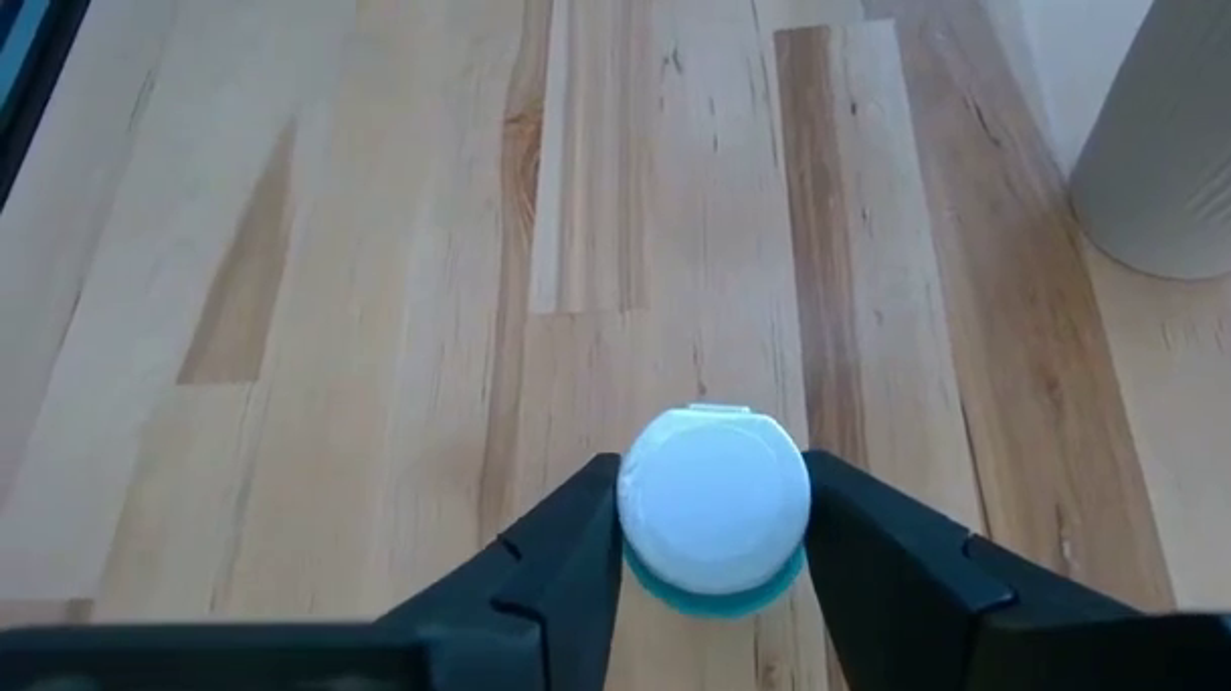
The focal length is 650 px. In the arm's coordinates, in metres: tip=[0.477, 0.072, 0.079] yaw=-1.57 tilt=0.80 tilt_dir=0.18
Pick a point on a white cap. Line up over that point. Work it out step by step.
White cap: at (712, 487)
Where the gripper would land: (722, 473)
Gap right in the picture ≈ 0.001 m
Gap up in the picture ≈ -0.006 m
Picture right, in the arm's axes = (cos(yaw), sin(yaw)) = (cos(-1.57), sin(-1.57)) = (0.001, -1.000)
Picture up, in the arm's axes = (-sin(yaw), cos(yaw)) = (1.000, 0.001)
Move = gap right × picture right + gap up × picture up = 0.001 × (0.001, -1.000) + (-0.006) × (1.000, 0.001) = (-0.006, -0.001) m
New position = tip + move = (0.477, 0.072) + (-0.006, -0.001) = (0.471, 0.071) m
Length of the move = √((-0.006)² + (-0.001)²) = 0.006 m
Lined up before moving (within 0.02 m)? 0.006 < 0.02, so yes
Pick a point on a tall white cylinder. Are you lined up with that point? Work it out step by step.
Tall white cylinder: at (1183, 172)
Where the gripper would land: (722, 473)
Gap right in the picture ≈ 0.113 m
Gap up in the picture ≈ 0.081 m
Picture right, in the arm's axes = (cos(yaw), sin(yaw)) = (cos(-1.57), sin(-1.57)) = (0.001, -1.000)
Picture up, in the arm's axes = (-sin(yaw), cos(yaw)) = (1.000, 0.001)
Move = gap right × picture right + gap up × picture up = 0.113 × (0.001, -1.000) + 0.081 × (1.000, 0.001) = (0.081, -0.113) m
New position = tip + move = (0.477, 0.072) + (0.081, -0.113) = (0.558, -0.041) m
Length of the move = √(0.081² + (-0.113)²) = 0.139 m
Lined up (within 0.02 m)? 0.139 ≥ 0.02, so no
